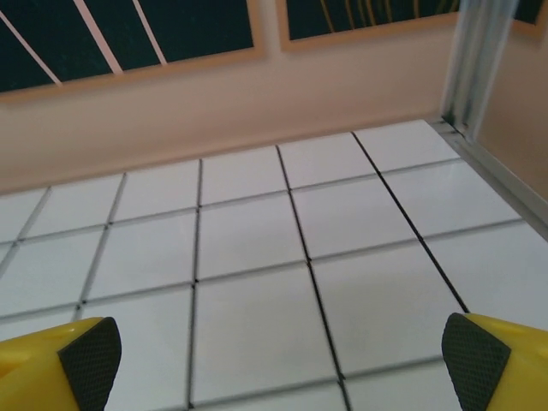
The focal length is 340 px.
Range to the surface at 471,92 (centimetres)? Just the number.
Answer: 44.0
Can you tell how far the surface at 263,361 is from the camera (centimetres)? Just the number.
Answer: 23.4
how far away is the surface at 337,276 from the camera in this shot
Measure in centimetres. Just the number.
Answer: 28.0
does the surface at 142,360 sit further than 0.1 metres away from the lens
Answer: Yes
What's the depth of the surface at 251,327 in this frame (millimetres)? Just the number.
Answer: 255
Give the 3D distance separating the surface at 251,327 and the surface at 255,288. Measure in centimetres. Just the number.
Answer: 3.4
